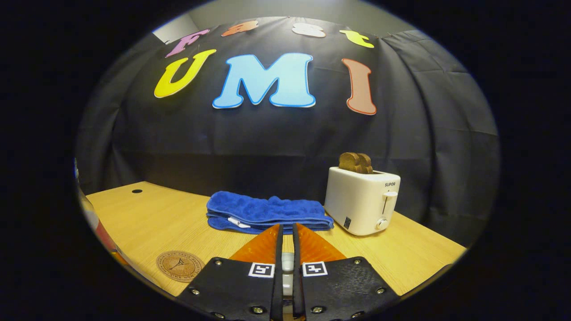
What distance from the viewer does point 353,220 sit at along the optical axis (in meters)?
0.255

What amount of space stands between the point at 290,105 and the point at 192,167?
16.37 inches

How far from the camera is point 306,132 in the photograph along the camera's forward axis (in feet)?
1.430

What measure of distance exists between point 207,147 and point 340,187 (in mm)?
426

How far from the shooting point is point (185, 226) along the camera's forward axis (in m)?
0.235

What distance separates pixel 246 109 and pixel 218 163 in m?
0.219

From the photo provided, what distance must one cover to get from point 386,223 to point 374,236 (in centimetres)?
4.5

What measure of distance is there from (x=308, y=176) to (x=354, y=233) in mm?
253

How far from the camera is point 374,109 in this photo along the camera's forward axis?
0.455 metres

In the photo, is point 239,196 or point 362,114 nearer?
point 239,196

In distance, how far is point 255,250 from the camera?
0.281 feet

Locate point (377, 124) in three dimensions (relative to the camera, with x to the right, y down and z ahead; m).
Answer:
(0.359, -0.178, 0.460)

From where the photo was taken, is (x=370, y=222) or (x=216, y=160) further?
(x=216, y=160)

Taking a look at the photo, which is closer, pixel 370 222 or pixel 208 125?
pixel 370 222

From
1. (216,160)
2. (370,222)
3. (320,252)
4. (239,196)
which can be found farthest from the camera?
(216,160)

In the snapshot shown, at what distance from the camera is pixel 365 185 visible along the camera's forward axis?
24.0 cm

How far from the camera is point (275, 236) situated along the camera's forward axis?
0.368 ft

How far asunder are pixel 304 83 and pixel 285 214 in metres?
0.465

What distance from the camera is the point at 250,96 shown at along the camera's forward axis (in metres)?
0.408

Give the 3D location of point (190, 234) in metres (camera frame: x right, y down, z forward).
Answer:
(-0.195, 0.164, 0.211)

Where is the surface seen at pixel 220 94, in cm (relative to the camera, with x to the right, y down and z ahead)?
(-22.6, -27.5, 40.1)

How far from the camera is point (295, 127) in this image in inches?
16.94

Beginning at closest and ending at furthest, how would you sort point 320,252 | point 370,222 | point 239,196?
1. point 320,252
2. point 370,222
3. point 239,196
